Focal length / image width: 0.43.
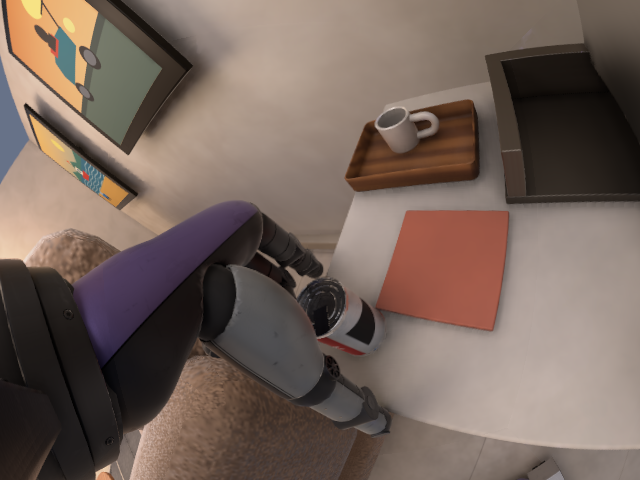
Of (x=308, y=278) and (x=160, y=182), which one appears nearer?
(x=308, y=278)

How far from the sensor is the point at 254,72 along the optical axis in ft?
2.449

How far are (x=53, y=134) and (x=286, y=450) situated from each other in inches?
103.11

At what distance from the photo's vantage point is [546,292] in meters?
0.178

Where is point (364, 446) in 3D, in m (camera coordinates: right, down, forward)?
(0.155, 0.718, 0.770)

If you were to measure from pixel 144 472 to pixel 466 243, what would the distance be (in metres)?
0.542

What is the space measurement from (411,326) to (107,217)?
4440 mm

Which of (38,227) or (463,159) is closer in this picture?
(463,159)

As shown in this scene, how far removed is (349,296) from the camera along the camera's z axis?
8.50 inches

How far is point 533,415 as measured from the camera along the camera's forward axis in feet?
0.445

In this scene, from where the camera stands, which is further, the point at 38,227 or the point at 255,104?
the point at 38,227

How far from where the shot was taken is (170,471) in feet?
0.825

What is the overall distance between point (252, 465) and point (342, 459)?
266 millimetres

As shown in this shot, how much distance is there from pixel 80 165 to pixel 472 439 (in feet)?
10.694

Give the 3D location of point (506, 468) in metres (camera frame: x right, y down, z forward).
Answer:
(0.652, 0.799, 0.573)

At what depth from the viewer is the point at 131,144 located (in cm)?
114.8

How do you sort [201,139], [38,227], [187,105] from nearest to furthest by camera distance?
[187,105], [201,139], [38,227]

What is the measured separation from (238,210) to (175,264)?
80mm

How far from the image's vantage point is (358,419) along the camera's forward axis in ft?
0.567

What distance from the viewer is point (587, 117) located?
0.642 feet

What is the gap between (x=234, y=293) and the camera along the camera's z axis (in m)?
0.124

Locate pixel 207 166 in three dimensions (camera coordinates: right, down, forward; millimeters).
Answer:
(-616, -402, 1397)

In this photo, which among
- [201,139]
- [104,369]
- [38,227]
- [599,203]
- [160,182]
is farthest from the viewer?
[38,227]
